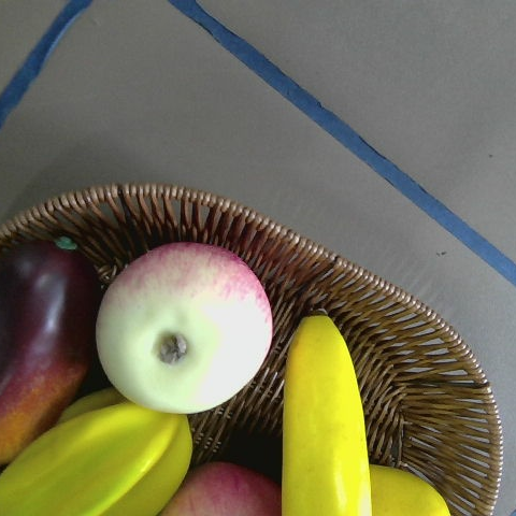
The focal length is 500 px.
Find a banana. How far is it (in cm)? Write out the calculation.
Position in the image: (325, 473)
Endpoints: (284, 415), (362, 415)
Apparent size = 362 − 284 = 78 px
Real size ≈ 3.4 cm
Distance = focal length × real size ÷ apparent size = 500 × 3.4 ÷ 78 = 21.8 cm
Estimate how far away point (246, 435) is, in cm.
29.3
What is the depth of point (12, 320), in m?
0.209
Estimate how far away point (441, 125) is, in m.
0.280
